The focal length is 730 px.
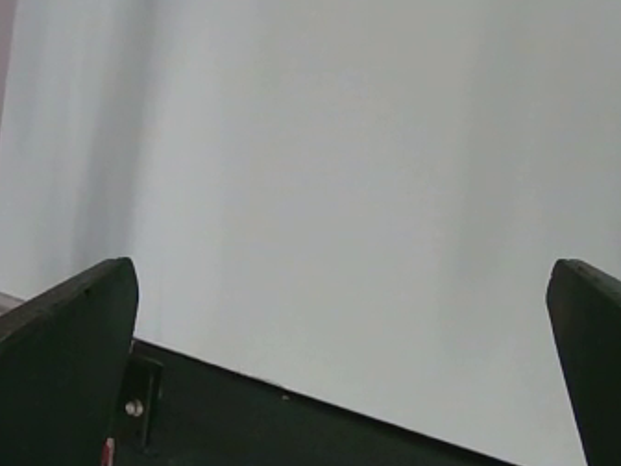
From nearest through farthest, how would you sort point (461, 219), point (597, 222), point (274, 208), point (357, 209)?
1. point (597, 222)
2. point (461, 219)
3. point (357, 209)
4. point (274, 208)

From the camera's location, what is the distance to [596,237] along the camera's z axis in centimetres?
36.2

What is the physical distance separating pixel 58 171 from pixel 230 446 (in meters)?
0.333

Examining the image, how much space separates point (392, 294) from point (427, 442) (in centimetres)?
8.8

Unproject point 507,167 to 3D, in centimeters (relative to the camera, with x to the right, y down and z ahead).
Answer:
(11.0, -3.7, 39.6)

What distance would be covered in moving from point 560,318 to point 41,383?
0.094 metres

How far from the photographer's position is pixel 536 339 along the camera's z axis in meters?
0.382

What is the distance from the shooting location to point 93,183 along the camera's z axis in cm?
66.4

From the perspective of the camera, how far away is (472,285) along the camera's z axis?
408 millimetres

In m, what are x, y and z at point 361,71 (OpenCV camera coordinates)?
(0.034, -0.106, 0.467)

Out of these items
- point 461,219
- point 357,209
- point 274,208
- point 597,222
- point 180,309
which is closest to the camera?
point 597,222

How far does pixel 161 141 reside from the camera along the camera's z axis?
0.601 metres

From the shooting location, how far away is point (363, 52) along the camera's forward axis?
1.530ft

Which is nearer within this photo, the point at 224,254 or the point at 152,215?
the point at 224,254

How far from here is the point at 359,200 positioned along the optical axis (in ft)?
1.521

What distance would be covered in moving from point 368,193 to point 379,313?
0.248ft

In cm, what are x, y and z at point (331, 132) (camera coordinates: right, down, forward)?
(1.5, -6.7, 48.1)

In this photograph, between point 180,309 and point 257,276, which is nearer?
point 257,276

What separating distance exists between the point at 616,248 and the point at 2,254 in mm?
625

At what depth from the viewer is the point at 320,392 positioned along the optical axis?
0.477 m

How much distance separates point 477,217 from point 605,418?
29.6cm

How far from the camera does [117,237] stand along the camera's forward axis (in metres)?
0.633

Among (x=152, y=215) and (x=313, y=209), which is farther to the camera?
(x=152, y=215)
